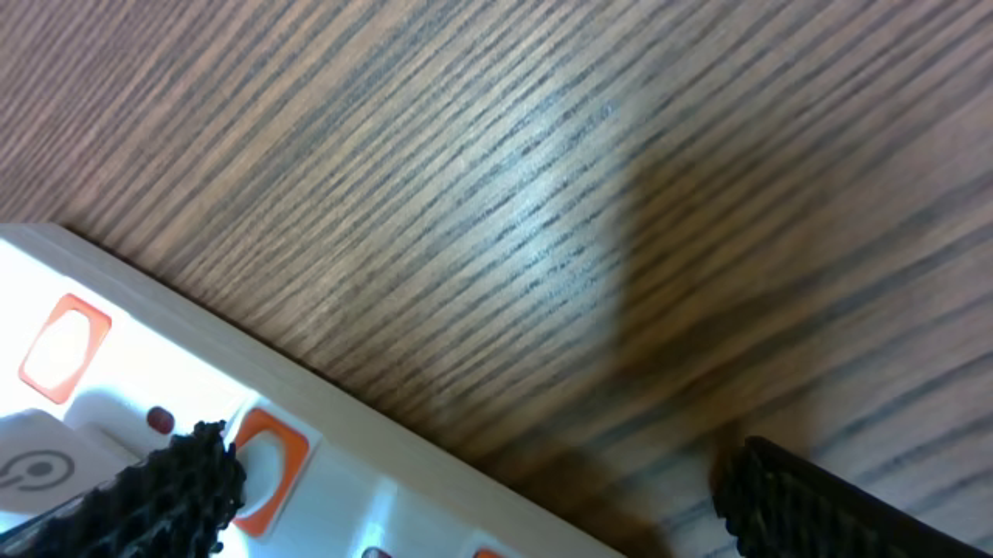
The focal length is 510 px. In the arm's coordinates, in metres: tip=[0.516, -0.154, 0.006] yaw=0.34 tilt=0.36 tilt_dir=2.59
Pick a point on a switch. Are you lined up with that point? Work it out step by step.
Switch: at (267, 454)
Spot straight below the gripper: (509, 421)
Error right in the picture ~ -0.046 m
Error up in the picture ~ -0.003 m
Picture right, in the arm's axes = (cos(yaw), sin(yaw)) = (cos(0.34), sin(0.34)) = (0.943, 0.333)
Picture up, in the arm's axes = (-sin(yaw), cos(yaw)) = (-0.333, 0.943)
Move = error right * picture right + error up * picture up = -0.046 * (0.943, 0.333) + (-0.003) * (-0.333, 0.943) = (-0.042, -0.018) m
Target = tip + move = (0.516, -0.154) + (-0.042, -0.018) = (0.474, -0.172) m
Length of the move = sqrt((-0.042)**2 + (-0.018)**2) = 0.046 m
Lined up (within 0.02 m)? 0.046 >= 0.02, so no
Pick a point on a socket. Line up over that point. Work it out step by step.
Socket: at (160, 420)
Spot straight below the gripper: (509, 421)
Error right in the picture ~ -0.071 m
Error up in the picture ~ 0.002 m
Picture right, in the arm's axes = (cos(yaw), sin(yaw)) = (cos(0.34), sin(0.34)) = (0.943, 0.333)
Picture up, in the arm's axes = (-sin(yaw), cos(yaw)) = (-0.333, 0.943)
Move = error right * picture right + error up * picture up = -0.071 * (0.943, 0.333) + 0.002 * (-0.333, 0.943) = (-0.068, -0.022) m
Target = tip + move = (0.516, -0.154) + (-0.068, -0.022) = (0.448, -0.176) m
Length of the move = sqrt((-0.068)**2 + (-0.022)**2) = 0.071 m
Lined up already (within 0.02 m)? 0.071 >= 0.02, so no
